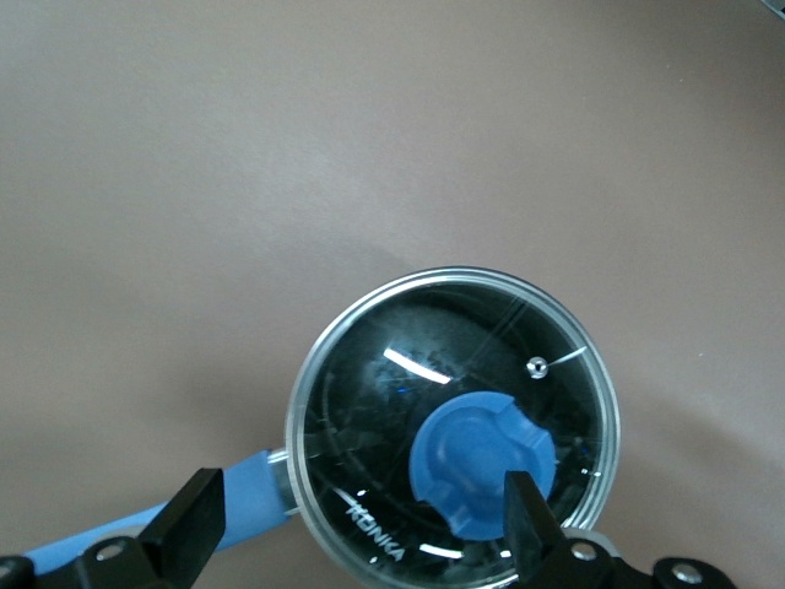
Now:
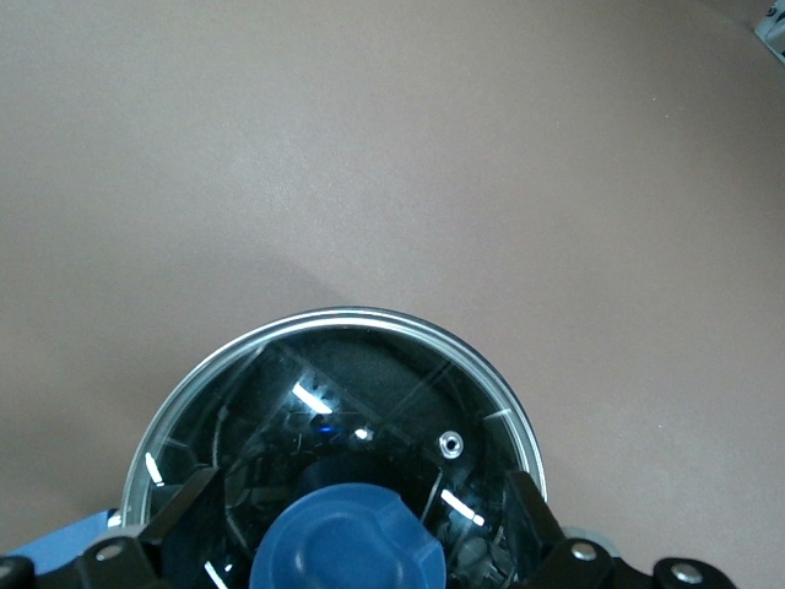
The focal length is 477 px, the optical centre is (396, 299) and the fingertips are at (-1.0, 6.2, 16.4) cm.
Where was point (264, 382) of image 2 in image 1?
[372, 342]
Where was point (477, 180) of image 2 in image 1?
[520, 157]
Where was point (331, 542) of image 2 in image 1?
[463, 439]
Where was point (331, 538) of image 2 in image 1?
[463, 436]
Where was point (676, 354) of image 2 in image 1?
[709, 290]
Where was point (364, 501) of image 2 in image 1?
[484, 406]
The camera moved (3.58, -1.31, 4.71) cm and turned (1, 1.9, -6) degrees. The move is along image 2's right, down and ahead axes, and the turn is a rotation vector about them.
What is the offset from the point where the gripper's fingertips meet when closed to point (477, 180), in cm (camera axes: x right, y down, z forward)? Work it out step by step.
Match in image 1: (520, 157)
Lens distortion: small
Corrected for the turn = (520, 157) rotated by (-1, -1.9, 6) degrees = (516, 180)
Shift in x = 516 - 477 = 39 px
Pixels from centre = 516 - 396 = 120 px
Depth = (focal length × move right - pixels from centre × move ahead) / shift = (477 × 3.58 - 120 × 4.71) / 39 = (1707.66 - 565.2) / 39 = 1142.46 / 39 = 29.3 cm
Right of the camera = (x - centre x) × depth / focal length = (477 - 396) × 29.3 / 477 = 5.0 cm
Down from the camera = (y - centre y) × depth / focal length = (180 - 299) × 29.3 / 477 = -7.3 cm
Offset = (right, down, depth) - fingertips = (5.0, -7.3, 29.3) - (-1.0, 6.2, 16.4) = (6.0, -13.5, 12.9) cm
Would closing now pinch that exact spot? no
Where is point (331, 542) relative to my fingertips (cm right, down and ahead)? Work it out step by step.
Match in image 1: (463, 439)
Lens distortion: small
Corrected for the turn = (463, 439) rotated by (-1, -1.9, 6) degrees = (432, 453)
Shift in x = 432 - 331 = 101 px
Pixels from centre = 432 - 396 = 36 px
Depth = (focal length × move right - pixels from centre × move ahead) / shift = (477 × 3.58 - 36 × 4.71) / 101 = (1707.66 - 169.56) / 101 = 1538.1 / 101 = 15.2 cm
Right of the camera = (x - centre x) × depth / focal length = (331 - 396) × 15.2 / 477 = -2.1 cm
Down from the camera = (y - centre y) × depth / focal length = (542 - 299) × 15.2 / 477 = 7.7 cm
Offset = (right, down, depth) - fingertips = (-2.1, 7.7, 15.2) - (-1.0, 6.2, 16.4) = (-1.1, 1.5, -1.2) cm
Would closing now pinch that exact spot? maybe
